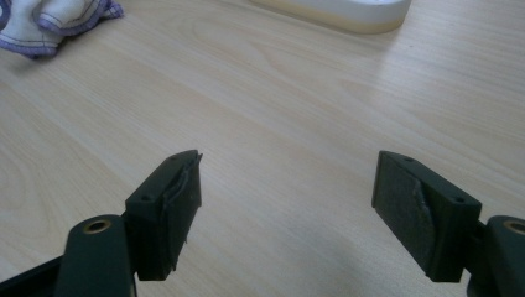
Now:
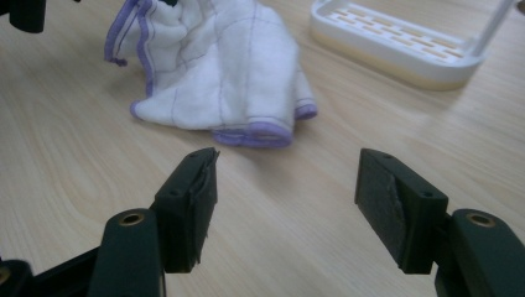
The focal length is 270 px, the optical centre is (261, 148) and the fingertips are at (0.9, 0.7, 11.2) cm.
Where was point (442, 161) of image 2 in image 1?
[383, 100]
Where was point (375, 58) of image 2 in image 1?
[308, 8]
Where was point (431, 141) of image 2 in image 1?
[372, 83]
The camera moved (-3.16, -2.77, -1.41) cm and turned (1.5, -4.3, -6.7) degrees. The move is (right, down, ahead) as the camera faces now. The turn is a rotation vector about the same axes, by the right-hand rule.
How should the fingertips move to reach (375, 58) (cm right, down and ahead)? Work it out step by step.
Same point in image 1: (308, 8)
Lens distortion: small
Corrected for the turn = (308, 8) rotated by (-1.5, 4.3, 6.7) degrees = (344, 22)
Parallax in y = 22 - 58 = -36 px
Pixels from centre = 22 - 148 = -126 px
Depth = (focal length * move down - pixels from centre * move ahead) / parallax = (270 * (-2.77) - (-126) * (-1.41)) / (-36) = (-747.9 - 177.66) / (-36) = -925.56 / (-36) = 25.7 cm
Right of the camera = (x - centre x) * depth / focal length = (375 - 261) * 25.7 / 270 = 10.9 cm
Down from the camera = (y - centre y) * depth / focal length = (58 - 148) * 25.7 / 270 = -8.6 cm
From the fingertips = (right, down, depth) - fingertips = (10.9, -8.6, 25.7) - (0.9, 0.7, 11.2) = (10.0, -9.3, 14.5) cm
Between the fingers? no
